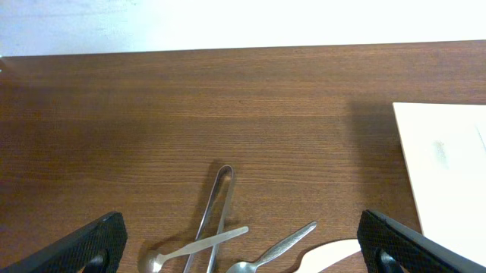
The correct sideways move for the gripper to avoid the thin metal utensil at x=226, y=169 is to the right.
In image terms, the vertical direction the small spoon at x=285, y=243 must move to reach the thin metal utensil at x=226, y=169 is up.
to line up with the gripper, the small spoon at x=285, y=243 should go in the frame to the left.
